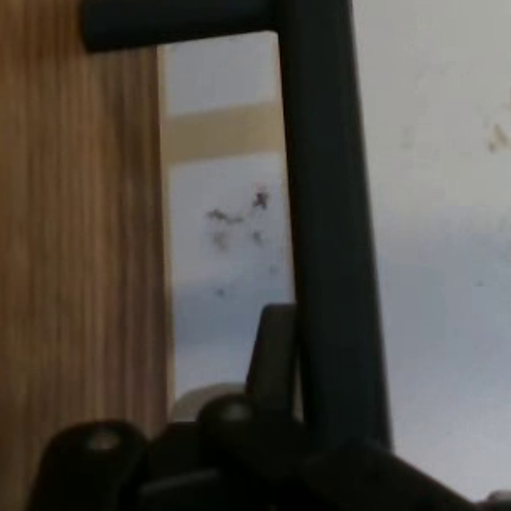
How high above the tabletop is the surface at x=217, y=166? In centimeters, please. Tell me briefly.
It's 0.0 centimeters up.

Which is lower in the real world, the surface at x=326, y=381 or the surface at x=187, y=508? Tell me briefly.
The surface at x=326, y=381 is lower.

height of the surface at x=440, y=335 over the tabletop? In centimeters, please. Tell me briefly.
Its height is 0.0 centimeters.

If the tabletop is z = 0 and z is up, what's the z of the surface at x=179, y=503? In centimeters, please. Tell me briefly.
It's 12.4 centimeters up.

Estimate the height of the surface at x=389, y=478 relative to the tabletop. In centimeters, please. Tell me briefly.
It's 13.7 centimeters up.

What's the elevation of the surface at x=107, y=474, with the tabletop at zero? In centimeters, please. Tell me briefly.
It's 13.5 centimeters up.

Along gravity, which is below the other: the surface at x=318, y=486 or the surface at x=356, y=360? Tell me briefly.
The surface at x=356, y=360 is lower.

